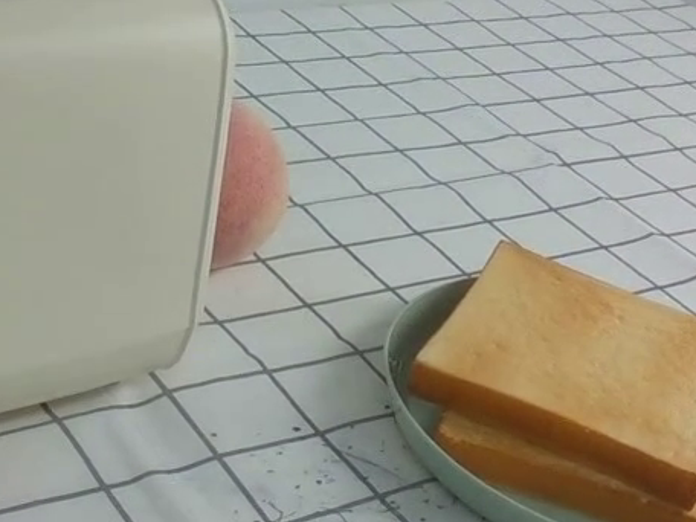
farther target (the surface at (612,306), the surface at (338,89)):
surface at (338,89)
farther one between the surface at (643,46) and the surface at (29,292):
surface at (643,46)
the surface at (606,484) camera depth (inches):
20
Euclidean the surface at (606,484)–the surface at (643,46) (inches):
28
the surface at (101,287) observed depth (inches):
19
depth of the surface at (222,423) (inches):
22
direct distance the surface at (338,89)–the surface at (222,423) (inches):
16
